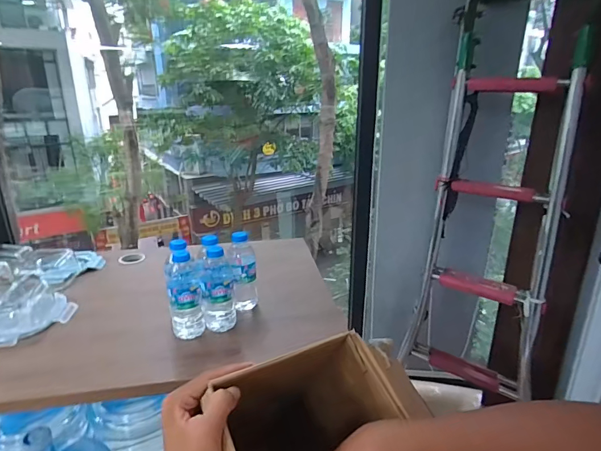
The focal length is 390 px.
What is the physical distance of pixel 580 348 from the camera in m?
0.744

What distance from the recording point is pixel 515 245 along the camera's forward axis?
1212 mm

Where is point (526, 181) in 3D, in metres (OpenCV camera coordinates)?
(0.651, -0.125, 1.130)

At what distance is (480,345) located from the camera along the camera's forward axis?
4.940 ft

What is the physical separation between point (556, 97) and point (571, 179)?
201mm

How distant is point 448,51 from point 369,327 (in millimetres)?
964

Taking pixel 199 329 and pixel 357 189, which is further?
pixel 357 189

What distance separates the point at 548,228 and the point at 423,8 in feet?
2.221

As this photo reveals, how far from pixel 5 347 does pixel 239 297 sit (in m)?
0.438

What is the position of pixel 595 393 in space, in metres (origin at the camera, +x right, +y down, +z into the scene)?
(0.561, 0.320, 0.747)

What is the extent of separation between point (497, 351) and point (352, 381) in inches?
44.70

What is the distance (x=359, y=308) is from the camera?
151.8 cm

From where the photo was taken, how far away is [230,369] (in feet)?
1.328

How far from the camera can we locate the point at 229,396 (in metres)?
0.353

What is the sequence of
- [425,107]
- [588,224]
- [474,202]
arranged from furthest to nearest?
[474,202]
[425,107]
[588,224]

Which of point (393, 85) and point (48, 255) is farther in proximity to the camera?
point (393, 85)

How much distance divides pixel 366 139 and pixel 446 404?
1.102 m

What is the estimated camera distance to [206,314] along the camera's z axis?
2.500ft

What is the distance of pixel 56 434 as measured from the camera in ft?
3.480

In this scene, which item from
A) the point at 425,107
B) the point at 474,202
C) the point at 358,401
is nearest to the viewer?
the point at 358,401

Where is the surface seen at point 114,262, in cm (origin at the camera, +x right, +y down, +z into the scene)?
(-49.9, 10.0, 105.2)

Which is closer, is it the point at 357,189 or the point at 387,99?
the point at 387,99

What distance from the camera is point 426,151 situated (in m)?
1.154
